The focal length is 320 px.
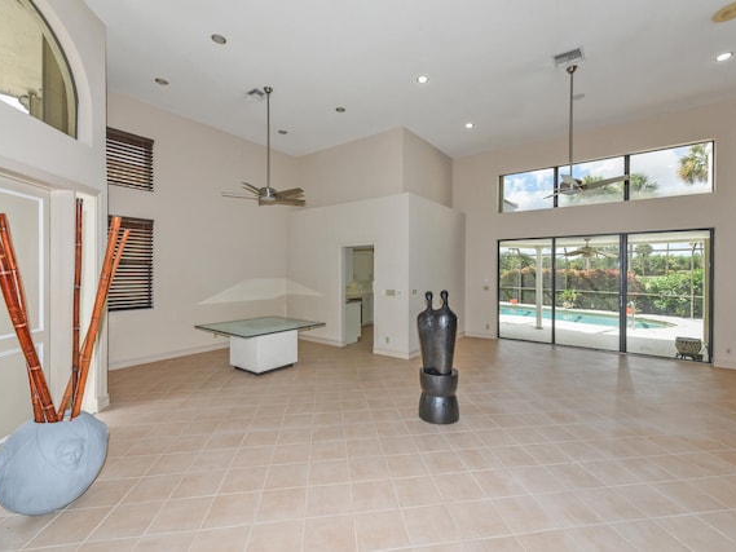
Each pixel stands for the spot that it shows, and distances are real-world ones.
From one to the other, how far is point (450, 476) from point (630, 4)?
465 cm

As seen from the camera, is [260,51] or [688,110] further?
[688,110]

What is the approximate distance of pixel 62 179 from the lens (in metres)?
2.95

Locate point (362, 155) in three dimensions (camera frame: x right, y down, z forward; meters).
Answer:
(-0.09, -2.41, 6.47)

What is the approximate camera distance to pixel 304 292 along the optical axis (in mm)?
7074

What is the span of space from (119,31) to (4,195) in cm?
234

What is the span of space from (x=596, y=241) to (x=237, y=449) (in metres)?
6.84

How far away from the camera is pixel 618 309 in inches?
232

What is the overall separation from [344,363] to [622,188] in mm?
5949

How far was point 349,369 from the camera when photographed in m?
5.07

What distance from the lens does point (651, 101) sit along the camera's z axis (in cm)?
488

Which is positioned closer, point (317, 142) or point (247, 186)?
point (247, 186)

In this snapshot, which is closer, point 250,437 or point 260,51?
point 250,437

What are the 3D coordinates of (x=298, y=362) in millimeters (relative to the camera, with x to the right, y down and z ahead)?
(-1156, 1450, 5402)

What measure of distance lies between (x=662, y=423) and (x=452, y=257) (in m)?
4.42

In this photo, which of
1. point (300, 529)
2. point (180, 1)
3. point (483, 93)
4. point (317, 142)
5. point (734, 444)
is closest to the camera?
point (300, 529)

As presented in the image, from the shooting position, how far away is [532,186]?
6764 mm

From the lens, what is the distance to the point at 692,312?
5.35m

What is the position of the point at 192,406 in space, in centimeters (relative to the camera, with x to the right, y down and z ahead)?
(-197, 147, 367)

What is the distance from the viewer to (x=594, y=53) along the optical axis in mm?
3800

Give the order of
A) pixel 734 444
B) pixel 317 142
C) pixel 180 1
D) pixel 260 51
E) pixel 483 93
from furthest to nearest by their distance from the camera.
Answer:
1. pixel 317 142
2. pixel 483 93
3. pixel 260 51
4. pixel 180 1
5. pixel 734 444

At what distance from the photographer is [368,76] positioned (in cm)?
443

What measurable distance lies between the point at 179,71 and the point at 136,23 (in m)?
0.85
